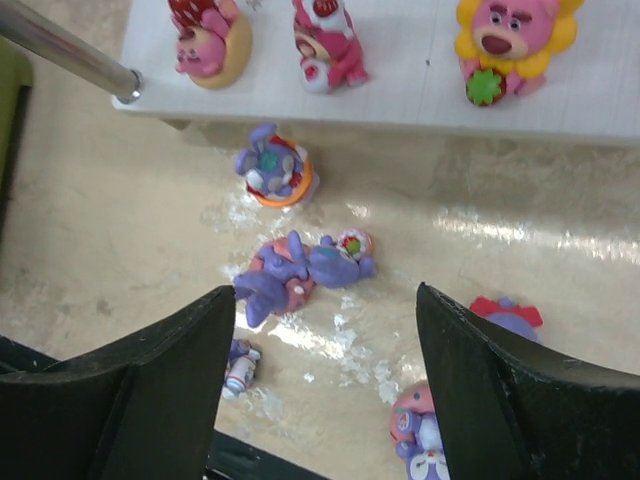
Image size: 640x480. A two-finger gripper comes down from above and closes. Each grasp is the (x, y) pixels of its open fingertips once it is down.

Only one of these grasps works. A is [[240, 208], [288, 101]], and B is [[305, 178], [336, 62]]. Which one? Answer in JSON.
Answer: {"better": "A", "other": "misses"}

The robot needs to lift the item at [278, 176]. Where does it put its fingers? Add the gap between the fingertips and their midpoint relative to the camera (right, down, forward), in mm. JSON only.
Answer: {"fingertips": [[255, 121], [265, 210]], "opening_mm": 62, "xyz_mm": [-45, -54, 260]}

